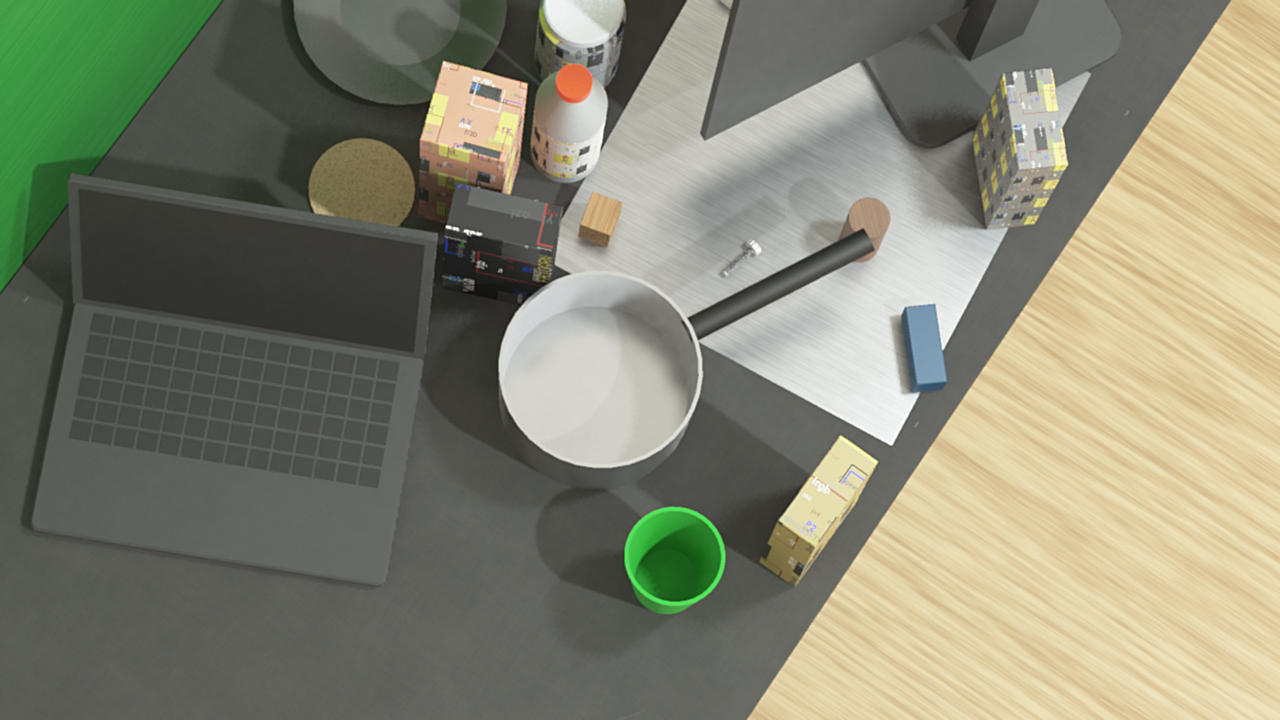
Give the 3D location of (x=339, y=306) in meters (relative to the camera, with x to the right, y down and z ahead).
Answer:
(-0.252, -0.045, 3.167)

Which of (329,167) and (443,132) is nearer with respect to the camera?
(443,132)

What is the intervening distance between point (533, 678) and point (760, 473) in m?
0.264

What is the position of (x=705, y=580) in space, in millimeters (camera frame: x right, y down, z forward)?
(55, 184, 3157)

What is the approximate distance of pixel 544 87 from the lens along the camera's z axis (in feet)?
10.362

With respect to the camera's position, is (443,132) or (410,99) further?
(410,99)

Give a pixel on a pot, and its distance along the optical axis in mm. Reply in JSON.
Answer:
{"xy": [621, 367], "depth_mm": 3239}

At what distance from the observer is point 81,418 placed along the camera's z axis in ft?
10.466

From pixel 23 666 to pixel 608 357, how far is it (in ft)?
1.834

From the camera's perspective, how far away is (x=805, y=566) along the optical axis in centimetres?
312.2

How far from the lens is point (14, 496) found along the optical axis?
318.1 cm

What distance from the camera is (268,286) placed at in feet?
10.350

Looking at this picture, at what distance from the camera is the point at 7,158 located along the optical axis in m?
3.006

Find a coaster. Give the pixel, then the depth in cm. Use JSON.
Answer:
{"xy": [362, 183], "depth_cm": 326.7}

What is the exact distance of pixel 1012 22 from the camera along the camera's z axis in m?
3.273

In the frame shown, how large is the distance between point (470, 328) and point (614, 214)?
0.518 ft

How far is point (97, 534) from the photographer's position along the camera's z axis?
10.385 feet

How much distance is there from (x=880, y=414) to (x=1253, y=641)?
1008 millimetres

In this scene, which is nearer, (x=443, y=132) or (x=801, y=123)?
(x=443, y=132)
